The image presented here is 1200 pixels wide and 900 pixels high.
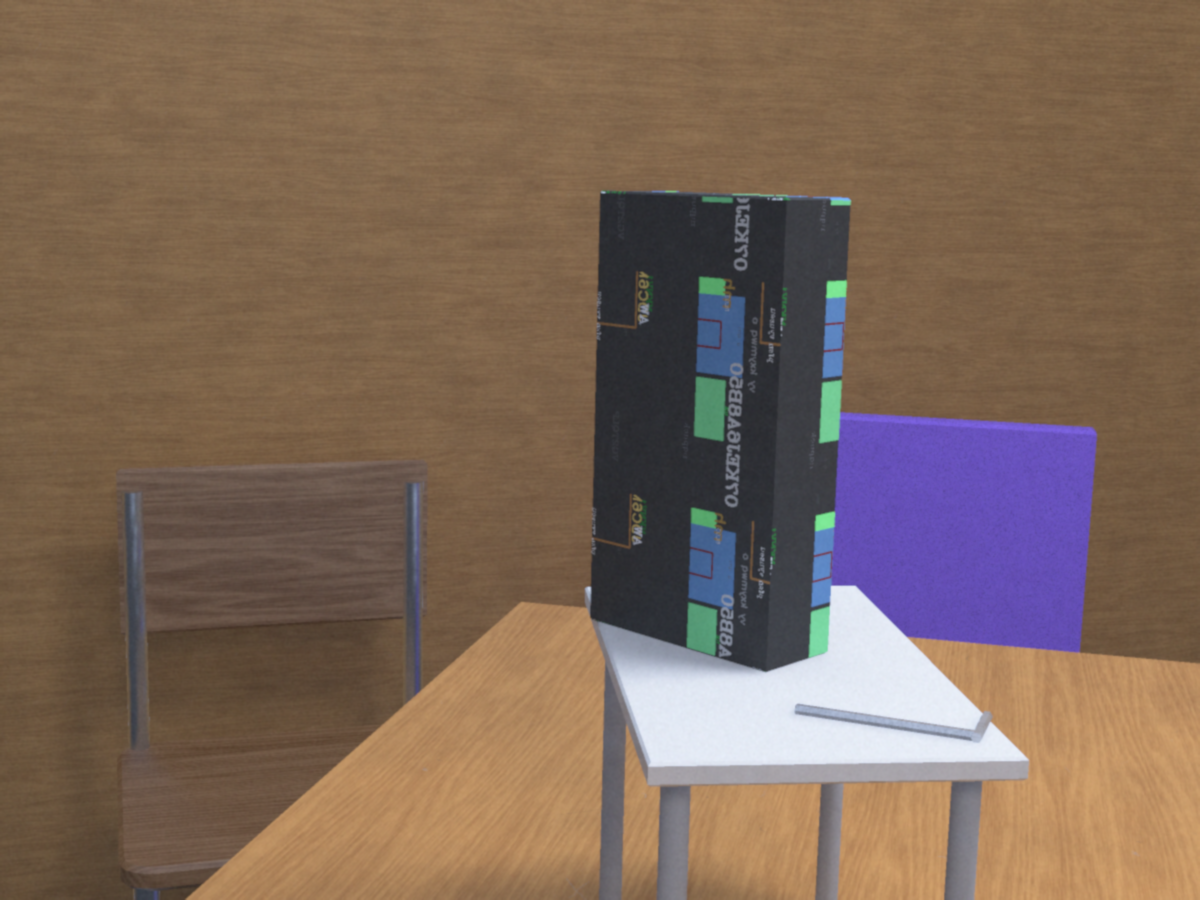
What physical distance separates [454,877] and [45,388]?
5.786 feet

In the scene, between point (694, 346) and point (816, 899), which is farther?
point (816, 899)

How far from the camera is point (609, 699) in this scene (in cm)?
67.9

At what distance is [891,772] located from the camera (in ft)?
1.634

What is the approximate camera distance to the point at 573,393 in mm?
2549

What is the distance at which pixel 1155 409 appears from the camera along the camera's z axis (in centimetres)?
287.8

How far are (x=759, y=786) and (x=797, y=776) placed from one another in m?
0.369

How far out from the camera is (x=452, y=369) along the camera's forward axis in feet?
8.150

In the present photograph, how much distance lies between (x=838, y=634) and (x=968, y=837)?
124 millimetres

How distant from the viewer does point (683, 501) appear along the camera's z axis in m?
0.600

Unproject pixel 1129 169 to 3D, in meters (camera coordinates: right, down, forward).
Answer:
(0.926, -0.490, 2.776)

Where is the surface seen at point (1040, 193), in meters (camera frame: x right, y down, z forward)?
(0.758, -0.442, 2.733)

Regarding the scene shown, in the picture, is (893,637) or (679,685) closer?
(679,685)

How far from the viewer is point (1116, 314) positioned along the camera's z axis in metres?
2.820

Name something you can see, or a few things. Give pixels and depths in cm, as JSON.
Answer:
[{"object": "hex key", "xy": [898, 722], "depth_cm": 52.3}]

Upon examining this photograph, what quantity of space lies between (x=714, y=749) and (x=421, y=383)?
2006mm

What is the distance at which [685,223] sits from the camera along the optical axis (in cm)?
58.4

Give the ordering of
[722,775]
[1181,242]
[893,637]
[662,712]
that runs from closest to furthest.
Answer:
[722,775]
[662,712]
[893,637]
[1181,242]
